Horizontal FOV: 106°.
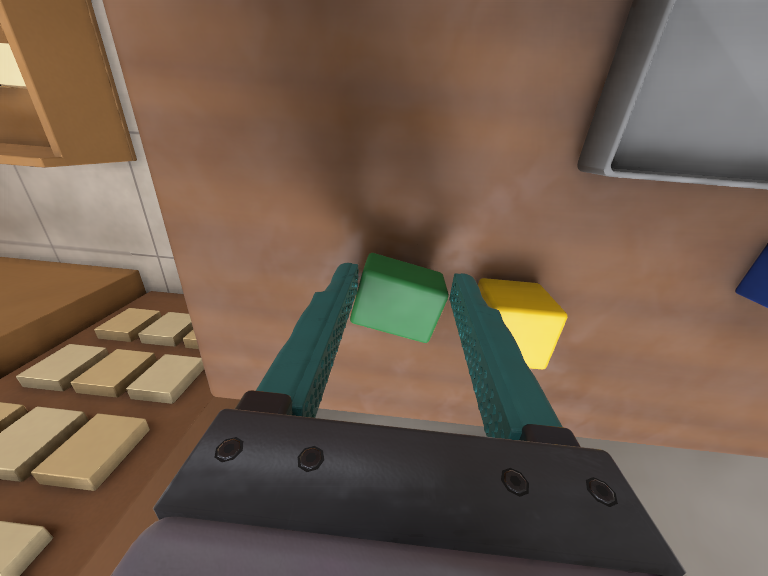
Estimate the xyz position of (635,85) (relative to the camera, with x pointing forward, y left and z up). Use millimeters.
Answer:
(135, -117, 94)

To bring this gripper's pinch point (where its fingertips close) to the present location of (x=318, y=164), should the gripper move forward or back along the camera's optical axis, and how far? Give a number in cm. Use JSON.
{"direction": "forward", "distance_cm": 2.1}

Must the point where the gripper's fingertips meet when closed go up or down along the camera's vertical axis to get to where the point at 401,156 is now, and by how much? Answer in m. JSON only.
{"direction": "up", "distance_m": 0.079}

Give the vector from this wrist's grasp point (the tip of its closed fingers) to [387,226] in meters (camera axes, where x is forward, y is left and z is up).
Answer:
(0.036, 0.009, 0.039)

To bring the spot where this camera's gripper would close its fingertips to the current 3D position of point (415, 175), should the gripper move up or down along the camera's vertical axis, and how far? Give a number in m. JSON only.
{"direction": "up", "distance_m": 0.069}

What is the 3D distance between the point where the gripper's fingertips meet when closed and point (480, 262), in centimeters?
7.3

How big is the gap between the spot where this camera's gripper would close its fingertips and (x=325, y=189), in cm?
8.5

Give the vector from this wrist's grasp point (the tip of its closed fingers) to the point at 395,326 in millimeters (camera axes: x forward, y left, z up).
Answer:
(10, 5, -27)

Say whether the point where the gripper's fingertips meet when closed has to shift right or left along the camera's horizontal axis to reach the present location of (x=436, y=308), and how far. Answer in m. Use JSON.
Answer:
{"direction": "right", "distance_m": 0.019}

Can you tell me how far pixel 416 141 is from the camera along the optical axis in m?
0.178

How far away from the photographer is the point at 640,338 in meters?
0.229

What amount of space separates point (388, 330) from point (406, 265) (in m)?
0.043

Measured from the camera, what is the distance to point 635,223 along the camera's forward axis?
0.625 feet

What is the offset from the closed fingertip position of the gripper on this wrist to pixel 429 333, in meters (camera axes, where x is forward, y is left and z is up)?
(0.011, -0.016, -0.032)

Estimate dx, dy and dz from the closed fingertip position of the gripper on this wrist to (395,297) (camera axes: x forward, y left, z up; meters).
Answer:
(0.001, 0.005, -0.009)

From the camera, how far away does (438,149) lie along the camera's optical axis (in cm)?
17.9

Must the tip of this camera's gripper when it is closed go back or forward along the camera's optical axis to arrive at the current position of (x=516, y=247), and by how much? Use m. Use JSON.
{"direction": "forward", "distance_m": 0.036}

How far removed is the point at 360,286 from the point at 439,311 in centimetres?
4.9

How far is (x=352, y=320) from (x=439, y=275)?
0.204ft

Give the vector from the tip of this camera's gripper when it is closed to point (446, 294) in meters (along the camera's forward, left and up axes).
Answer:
(-0.001, -0.024, -0.007)
